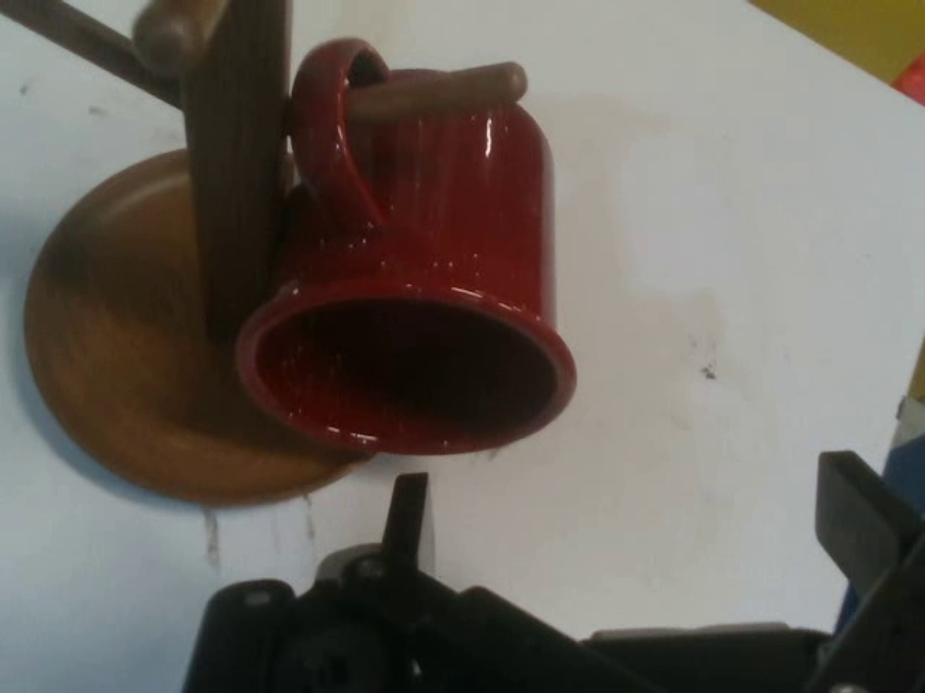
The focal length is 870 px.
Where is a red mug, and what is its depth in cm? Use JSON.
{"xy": [402, 338], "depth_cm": 30.9}
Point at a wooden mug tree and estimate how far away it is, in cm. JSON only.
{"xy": [149, 277], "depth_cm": 32.4}
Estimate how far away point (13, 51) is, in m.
0.360
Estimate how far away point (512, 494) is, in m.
0.328
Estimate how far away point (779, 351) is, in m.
0.383
